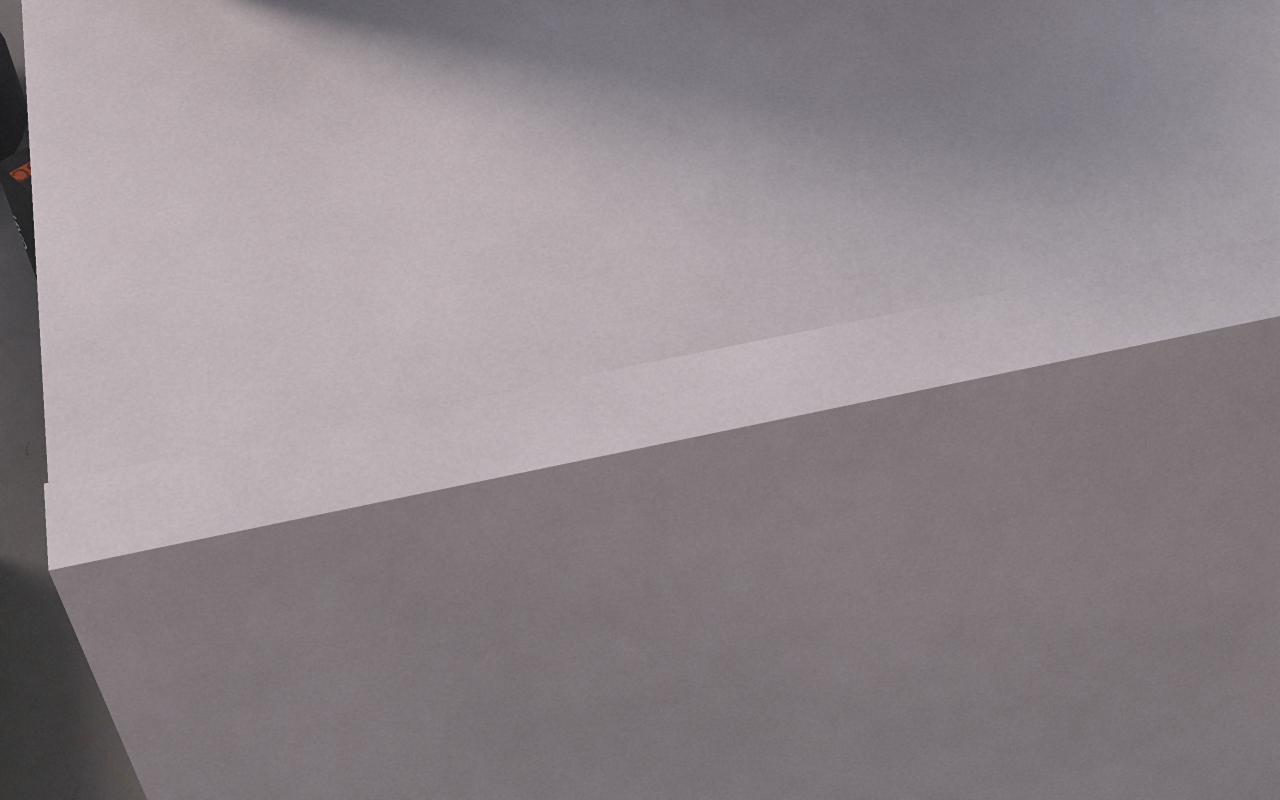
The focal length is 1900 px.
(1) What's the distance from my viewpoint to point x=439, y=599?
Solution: Approx. 281 millimeters
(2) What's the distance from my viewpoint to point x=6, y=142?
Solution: Approx. 733 millimeters
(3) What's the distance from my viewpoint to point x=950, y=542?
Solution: Approx. 303 millimeters
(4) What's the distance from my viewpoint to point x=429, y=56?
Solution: Approx. 326 millimeters
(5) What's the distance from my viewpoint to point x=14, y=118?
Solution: Approx. 738 millimeters
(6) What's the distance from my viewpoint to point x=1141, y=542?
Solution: Approx. 317 millimeters
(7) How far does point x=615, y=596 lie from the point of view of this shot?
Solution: Approx. 291 millimeters
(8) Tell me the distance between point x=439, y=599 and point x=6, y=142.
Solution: Approx. 517 millimeters
